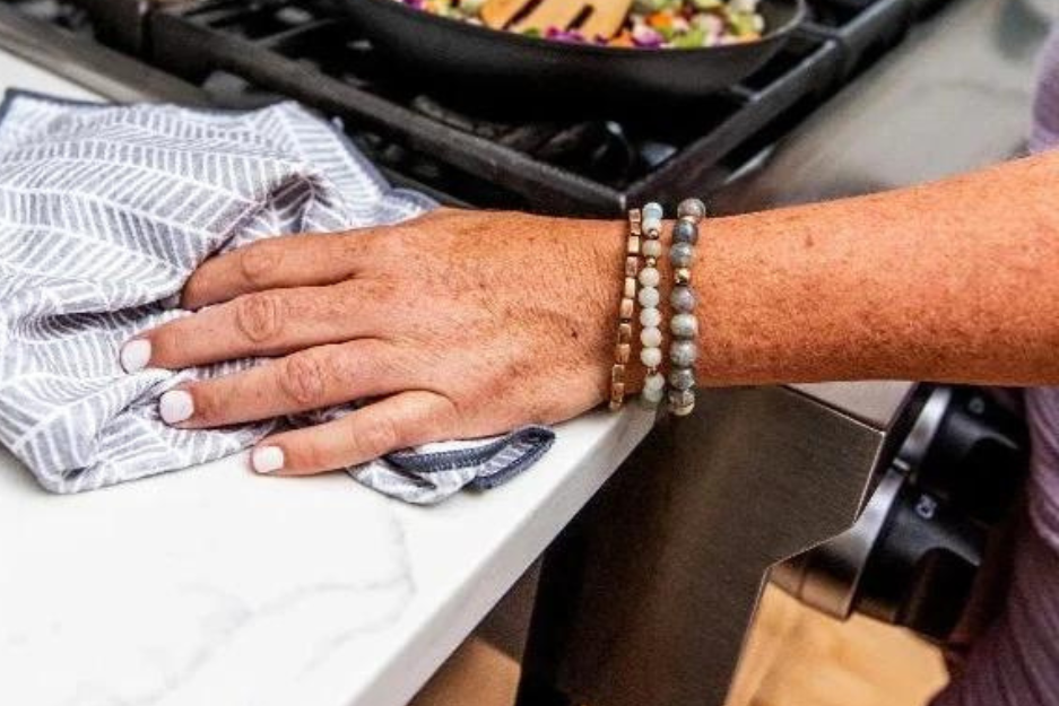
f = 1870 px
true length of the rose gold beaded bracelet at (625, 313) (cm) = 7.7
true length of the gray beaded bracelet at (683, 306) (cm) = 8.1
